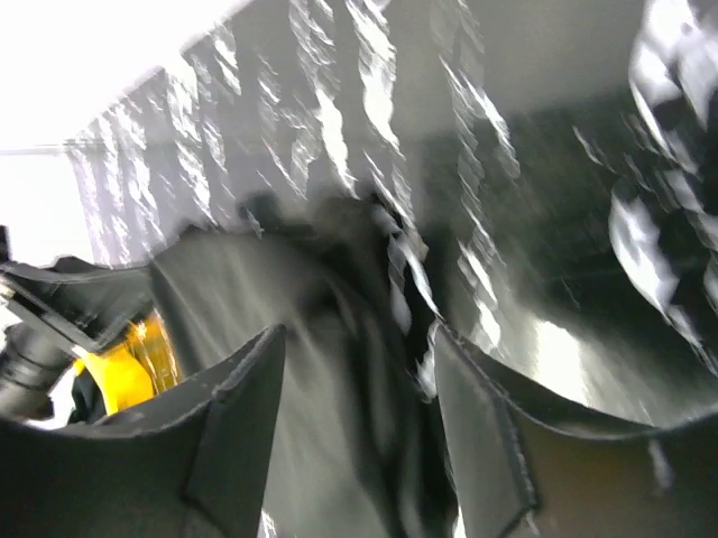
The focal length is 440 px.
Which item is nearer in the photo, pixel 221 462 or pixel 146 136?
pixel 221 462

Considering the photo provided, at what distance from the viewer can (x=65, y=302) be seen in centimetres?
35.4

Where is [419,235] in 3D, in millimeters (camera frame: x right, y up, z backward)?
(24, 16, -187)

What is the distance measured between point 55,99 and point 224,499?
1.799ft

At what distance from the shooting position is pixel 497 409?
0.08 meters

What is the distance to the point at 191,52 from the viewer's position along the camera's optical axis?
30.5 cm

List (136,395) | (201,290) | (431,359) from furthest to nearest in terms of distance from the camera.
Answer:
(136,395) → (201,290) → (431,359)

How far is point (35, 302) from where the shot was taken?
1.142 ft

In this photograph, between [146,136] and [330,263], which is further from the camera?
[146,136]

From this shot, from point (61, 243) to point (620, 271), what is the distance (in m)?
0.85

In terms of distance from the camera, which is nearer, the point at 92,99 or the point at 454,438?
the point at 454,438

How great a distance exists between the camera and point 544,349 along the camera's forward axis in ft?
0.51

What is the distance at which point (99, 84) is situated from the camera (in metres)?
0.42

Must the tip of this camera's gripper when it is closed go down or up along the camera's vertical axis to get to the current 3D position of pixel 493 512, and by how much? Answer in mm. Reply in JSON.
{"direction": "down", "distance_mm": 26}

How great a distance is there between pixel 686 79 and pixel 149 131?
16.16 inches

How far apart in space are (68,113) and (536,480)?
64.8cm

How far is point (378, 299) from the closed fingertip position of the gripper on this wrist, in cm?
5.4

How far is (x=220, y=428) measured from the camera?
8.1 centimetres

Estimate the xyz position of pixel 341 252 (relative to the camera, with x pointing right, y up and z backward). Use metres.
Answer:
(-0.010, 0.010, -0.207)

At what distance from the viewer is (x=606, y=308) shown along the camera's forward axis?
0.448ft

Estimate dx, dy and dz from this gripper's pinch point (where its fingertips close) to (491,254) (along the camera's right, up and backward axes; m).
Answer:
(0.049, 0.026, -0.014)

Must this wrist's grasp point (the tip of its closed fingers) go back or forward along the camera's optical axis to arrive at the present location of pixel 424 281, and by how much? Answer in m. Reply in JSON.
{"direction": "forward", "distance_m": 0.042}

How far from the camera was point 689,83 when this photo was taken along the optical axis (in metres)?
0.11

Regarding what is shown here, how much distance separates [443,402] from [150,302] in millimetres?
320

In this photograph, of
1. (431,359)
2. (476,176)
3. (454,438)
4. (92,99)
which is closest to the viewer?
(454,438)

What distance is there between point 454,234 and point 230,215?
19.5 centimetres

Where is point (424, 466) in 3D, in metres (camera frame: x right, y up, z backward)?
(0.028, -0.087, -0.198)
